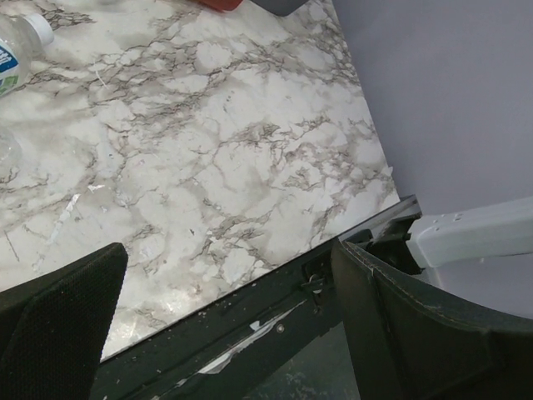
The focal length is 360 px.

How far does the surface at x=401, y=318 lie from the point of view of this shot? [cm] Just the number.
9

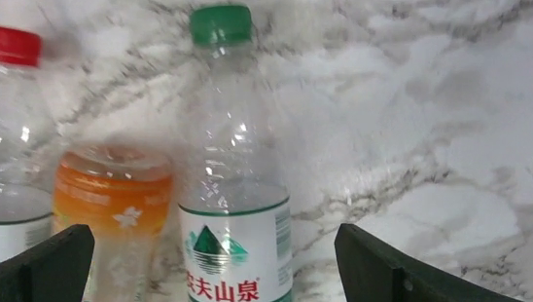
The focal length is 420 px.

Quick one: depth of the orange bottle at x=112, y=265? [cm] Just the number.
22

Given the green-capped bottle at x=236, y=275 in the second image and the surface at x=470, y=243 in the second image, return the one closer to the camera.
green-capped bottle at x=236, y=275 in the second image

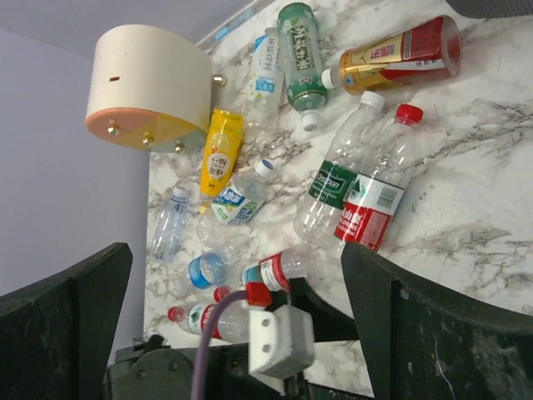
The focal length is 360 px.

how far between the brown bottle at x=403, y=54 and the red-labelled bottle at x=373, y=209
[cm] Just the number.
19

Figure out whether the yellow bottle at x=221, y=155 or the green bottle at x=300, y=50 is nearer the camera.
green bottle

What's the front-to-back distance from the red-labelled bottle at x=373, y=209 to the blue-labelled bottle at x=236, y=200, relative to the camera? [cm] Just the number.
17

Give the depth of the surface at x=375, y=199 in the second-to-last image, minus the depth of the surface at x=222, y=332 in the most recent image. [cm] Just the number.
-35

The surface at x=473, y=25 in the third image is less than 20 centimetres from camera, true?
No.

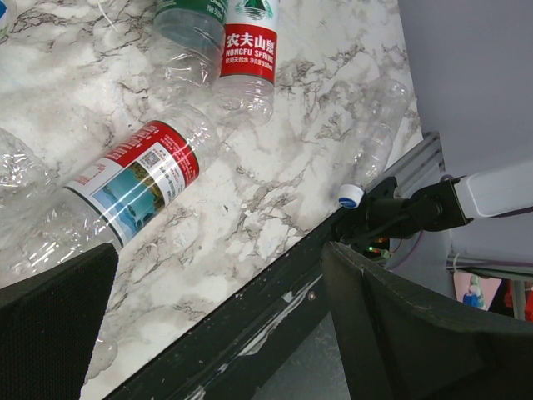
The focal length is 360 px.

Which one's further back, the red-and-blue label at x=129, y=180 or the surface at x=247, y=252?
surface at x=247, y=252

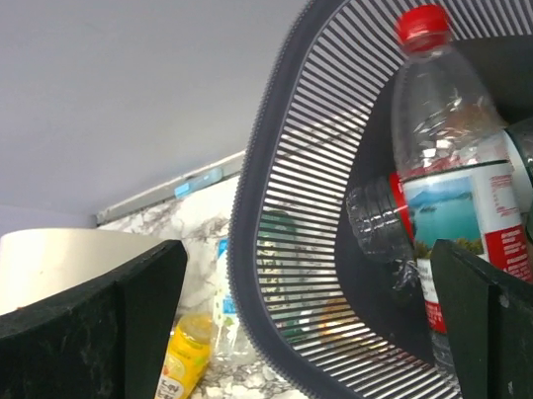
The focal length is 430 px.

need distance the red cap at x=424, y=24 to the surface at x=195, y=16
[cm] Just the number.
23

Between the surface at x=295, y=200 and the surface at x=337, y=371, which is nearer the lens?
surface at x=337, y=371

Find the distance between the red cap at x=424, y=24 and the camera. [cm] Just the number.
24

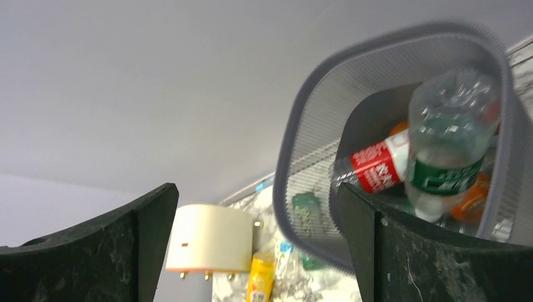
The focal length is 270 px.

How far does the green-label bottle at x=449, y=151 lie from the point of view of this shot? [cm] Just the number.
22

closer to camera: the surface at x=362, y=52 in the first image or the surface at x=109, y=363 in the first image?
surface at x=109, y=363 in the first image

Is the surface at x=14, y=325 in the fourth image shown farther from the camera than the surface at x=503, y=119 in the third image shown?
No.

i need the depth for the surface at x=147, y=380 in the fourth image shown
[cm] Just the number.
33

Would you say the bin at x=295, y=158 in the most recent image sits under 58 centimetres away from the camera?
Yes.

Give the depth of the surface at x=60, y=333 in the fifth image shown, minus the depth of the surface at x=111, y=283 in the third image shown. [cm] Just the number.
-4

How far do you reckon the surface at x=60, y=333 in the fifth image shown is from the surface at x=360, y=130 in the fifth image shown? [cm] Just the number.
27

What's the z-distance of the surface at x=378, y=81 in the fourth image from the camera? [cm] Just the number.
63

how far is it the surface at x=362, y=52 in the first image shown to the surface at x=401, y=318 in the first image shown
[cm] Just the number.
85

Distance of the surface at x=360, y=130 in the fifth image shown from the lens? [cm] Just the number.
32

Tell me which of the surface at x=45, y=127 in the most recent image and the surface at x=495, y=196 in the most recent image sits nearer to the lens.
surface at x=495, y=196 in the most recent image

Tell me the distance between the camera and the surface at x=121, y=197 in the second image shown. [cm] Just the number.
21

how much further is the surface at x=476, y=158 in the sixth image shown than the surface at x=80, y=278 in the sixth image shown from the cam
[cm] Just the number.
15

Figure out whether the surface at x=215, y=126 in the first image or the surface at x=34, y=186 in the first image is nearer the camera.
surface at x=34, y=186 in the first image

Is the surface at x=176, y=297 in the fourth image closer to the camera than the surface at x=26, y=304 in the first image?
No.

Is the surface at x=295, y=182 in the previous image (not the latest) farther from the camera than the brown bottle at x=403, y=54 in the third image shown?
No.

